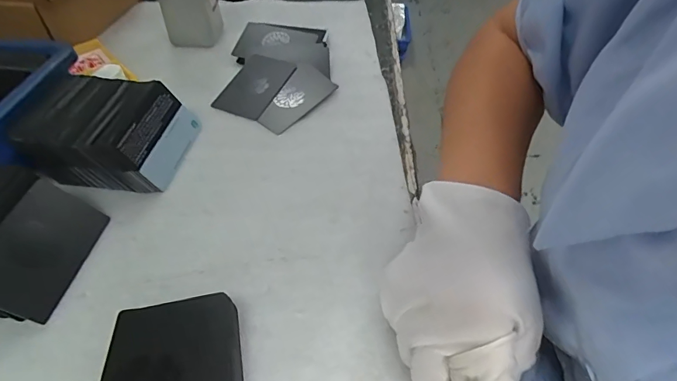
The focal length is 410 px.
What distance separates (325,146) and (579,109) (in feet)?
0.67

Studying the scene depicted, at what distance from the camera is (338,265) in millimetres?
284

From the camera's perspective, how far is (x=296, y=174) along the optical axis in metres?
0.34

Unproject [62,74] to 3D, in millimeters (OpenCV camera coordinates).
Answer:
(-227, -95, 336)

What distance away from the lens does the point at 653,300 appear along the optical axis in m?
0.16

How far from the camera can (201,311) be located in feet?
0.79

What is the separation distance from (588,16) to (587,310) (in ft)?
0.56

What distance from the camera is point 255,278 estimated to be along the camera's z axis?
0.28 m

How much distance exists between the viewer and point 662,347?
0.15 m

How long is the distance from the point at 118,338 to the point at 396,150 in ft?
0.82

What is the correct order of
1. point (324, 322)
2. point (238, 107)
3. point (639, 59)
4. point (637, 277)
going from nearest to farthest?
point (637, 277)
point (639, 59)
point (324, 322)
point (238, 107)

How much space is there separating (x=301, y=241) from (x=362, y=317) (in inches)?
2.81

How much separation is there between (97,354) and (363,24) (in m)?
0.43

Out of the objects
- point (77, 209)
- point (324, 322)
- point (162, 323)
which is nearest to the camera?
point (162, 323)

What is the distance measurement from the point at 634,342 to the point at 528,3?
0.22m

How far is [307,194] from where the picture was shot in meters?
0.33

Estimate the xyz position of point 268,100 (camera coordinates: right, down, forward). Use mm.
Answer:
(-69, -88, 402)

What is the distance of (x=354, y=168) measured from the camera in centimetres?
34.8

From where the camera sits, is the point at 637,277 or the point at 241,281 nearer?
the point at 637,277

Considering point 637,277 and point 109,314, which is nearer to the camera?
point 637,277

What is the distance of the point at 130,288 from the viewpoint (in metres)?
0.27

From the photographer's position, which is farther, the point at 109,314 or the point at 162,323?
the point at 109,314

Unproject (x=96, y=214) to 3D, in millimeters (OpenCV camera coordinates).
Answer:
(-178, 18, 300)
